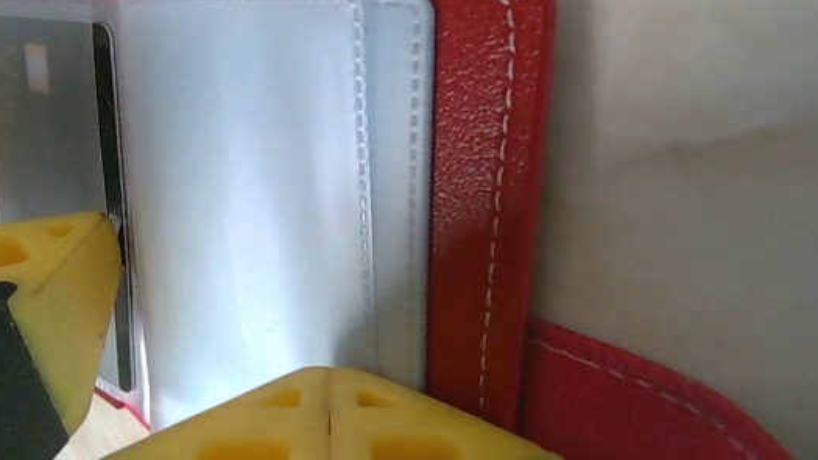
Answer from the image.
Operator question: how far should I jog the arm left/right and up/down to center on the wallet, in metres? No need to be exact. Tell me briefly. I'd say 0.00 m to the right and 0.04 m up.
